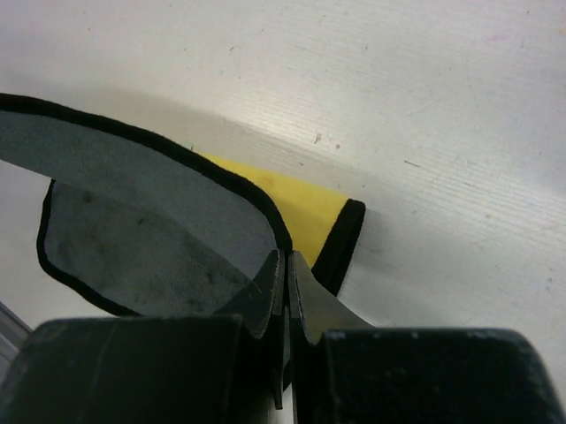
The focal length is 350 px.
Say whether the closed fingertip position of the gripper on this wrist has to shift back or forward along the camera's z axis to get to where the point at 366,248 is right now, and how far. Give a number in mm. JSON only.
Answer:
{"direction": "forward", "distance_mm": 69}

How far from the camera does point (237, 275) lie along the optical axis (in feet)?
0.816

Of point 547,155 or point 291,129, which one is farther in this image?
point 291,129

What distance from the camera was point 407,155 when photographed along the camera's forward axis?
0.212 m

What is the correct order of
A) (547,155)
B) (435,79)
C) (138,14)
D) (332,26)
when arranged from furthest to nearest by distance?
(138,14) > (332,26) > (435,79) > (547,155)

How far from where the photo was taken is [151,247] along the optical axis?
0.928 ft

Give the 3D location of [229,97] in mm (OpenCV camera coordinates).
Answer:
(-45, -90, 260)

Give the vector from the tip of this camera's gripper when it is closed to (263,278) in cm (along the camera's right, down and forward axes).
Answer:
(-0.7, 0.1, -4.1)

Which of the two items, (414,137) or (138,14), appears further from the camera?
(138,14)

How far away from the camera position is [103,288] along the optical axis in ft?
0.989

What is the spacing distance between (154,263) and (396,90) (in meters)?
0.221

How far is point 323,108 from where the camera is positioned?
23.3cm

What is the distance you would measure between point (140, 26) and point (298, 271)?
11.40 inches

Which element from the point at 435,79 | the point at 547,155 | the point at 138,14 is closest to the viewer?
the point at 547,155

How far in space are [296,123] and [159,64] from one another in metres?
0.137

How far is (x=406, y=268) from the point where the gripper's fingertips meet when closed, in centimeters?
9.4

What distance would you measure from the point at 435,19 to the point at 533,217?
129mm

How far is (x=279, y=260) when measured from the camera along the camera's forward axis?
130 millimetres

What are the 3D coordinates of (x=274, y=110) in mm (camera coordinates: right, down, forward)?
(-11, -75, 246)

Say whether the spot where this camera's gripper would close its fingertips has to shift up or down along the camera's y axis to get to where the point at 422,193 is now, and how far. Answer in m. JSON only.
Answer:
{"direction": "up", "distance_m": 0.033}

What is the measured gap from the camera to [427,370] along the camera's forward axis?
1.21 inches

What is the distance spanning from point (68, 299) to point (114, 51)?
22.9 cm

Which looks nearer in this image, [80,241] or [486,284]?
[486,284]

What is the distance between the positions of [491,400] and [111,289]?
12.64 inches

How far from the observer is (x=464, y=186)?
199mm

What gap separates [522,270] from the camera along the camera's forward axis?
18.7 cm

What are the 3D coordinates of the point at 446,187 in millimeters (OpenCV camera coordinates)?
(91, -17, 203)
